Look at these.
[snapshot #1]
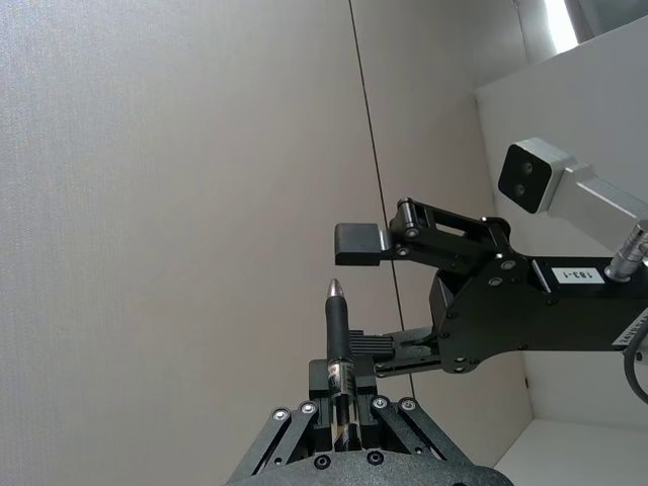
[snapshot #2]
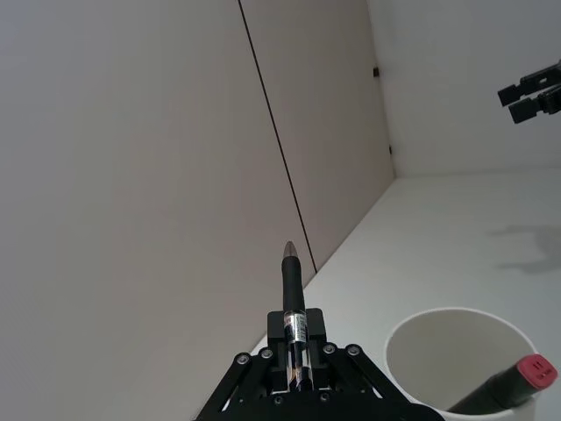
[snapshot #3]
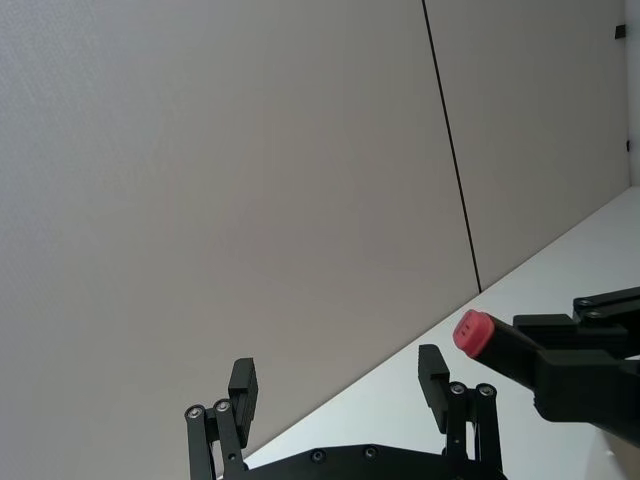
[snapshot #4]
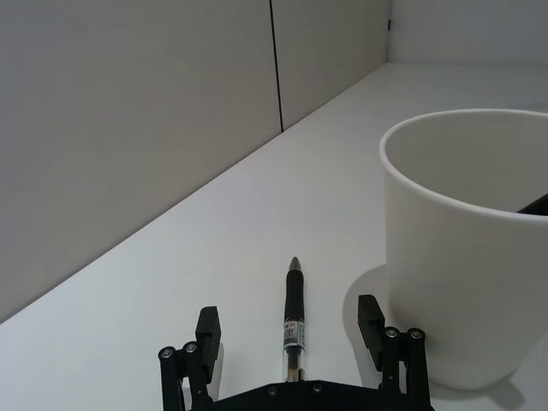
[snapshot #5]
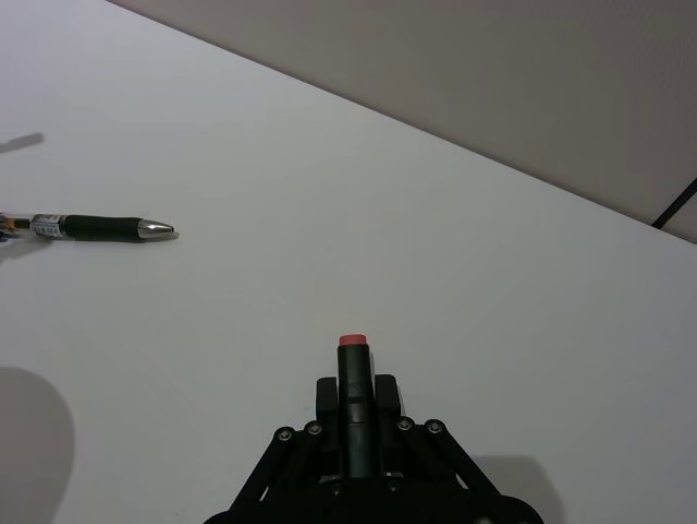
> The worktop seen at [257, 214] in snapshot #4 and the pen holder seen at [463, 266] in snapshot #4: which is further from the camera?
The worktop
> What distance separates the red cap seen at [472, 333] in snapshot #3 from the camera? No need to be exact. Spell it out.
Thirteen centimetres
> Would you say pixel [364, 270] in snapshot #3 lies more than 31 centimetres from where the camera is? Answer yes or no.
Yes
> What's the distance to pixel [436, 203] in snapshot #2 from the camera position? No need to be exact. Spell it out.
Sixty-seven centimetres
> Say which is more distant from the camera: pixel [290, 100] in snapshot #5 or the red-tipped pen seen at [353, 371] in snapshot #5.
Pixel [290, 100] in snapshot #5
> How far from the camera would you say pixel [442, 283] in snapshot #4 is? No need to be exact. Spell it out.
Twelve centimetres
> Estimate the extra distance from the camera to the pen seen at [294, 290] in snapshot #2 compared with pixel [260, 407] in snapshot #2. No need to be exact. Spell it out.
Six centimetres
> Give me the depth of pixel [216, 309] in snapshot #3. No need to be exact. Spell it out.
Thirty-four centimetres
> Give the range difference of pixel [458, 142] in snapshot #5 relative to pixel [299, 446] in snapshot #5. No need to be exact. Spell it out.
Thirteen centimetres
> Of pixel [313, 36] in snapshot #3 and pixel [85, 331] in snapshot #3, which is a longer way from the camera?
Pixel [313, 36] in snapshot #3
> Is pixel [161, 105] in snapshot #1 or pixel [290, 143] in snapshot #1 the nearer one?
Pixel [161, 105] in snapshot #1
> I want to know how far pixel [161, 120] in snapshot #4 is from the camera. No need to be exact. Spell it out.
Thirty centimetres
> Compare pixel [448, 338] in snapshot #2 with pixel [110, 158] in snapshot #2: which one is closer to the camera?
Pixel [448, 338] in snapshot #2
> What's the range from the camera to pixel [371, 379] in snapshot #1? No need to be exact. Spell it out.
Sixteen centimetres
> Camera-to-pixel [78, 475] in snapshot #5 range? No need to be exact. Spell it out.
Seventeen centimetres
